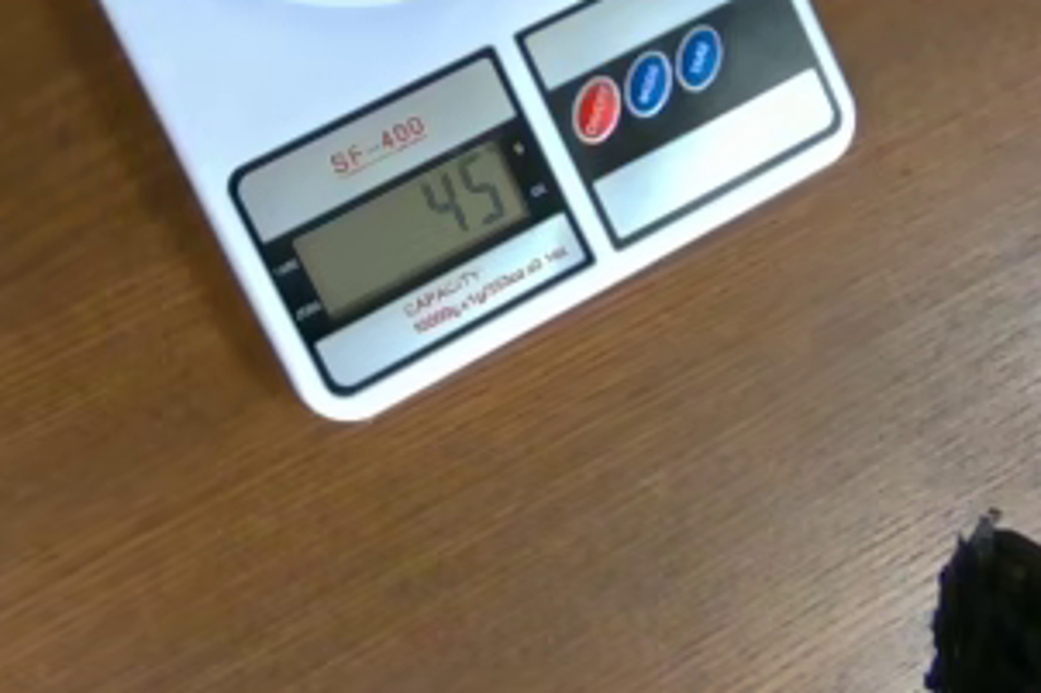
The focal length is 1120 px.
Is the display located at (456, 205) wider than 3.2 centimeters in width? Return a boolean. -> false
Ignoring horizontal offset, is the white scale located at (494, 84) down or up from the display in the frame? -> up
